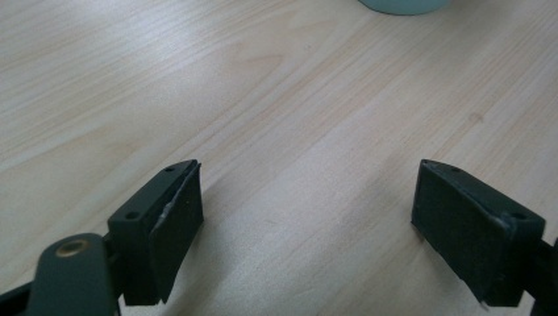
estimated depth of the surface at <108, 240> - 0.06 m
estimated depth of the surface at <45, 79> - 0.14 m
estimated depth of the surface at <234, 231> - 0.10 m
estimated depth of the surface at <173, 300> - 0.09 m
estimated depth of the surface at <203, 23> - 0.16 m
estimated depth of the surface at <125, 154> - 0.12 m
the surface at <161, 181> depth from viewpoint - 0.08 m
range the surface at <234, 231> to the surface at <173, 300> - 0.03 m
